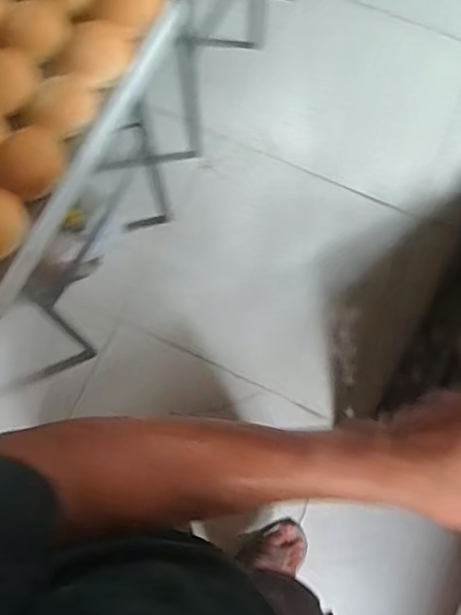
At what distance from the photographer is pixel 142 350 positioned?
1.400m

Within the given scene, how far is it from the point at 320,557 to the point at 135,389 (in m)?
0.568

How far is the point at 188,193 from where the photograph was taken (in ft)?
4.919

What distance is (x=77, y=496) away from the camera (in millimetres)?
336

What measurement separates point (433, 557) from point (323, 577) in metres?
0.242

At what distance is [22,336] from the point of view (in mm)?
1276

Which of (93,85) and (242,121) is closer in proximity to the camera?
(93,85)

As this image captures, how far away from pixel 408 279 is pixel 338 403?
336mm

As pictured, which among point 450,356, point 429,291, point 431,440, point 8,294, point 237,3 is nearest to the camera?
point 431,440

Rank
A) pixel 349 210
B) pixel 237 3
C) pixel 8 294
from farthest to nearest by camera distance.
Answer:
pixel 349 210, pixel 237 3, pixel 8 294

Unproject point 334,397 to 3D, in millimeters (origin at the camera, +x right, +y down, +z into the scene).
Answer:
(250, 215, 1360)

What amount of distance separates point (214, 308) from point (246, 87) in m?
0.635

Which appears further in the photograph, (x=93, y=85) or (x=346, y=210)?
(x=346, y=210)

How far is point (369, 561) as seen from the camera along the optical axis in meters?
1.214

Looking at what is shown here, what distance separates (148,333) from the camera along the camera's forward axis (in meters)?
1.414

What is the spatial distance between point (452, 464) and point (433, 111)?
55.37 inches

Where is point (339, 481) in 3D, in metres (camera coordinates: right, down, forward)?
(0.069, 0.111, 0.362)

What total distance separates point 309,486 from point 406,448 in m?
0.066

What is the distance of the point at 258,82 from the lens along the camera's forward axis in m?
1.565

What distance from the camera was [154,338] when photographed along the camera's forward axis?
1.417m

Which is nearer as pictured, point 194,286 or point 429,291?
point 429,291

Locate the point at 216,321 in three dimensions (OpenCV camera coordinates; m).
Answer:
(-0.038, 0.035, 1.455)

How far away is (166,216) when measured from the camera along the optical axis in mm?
1392
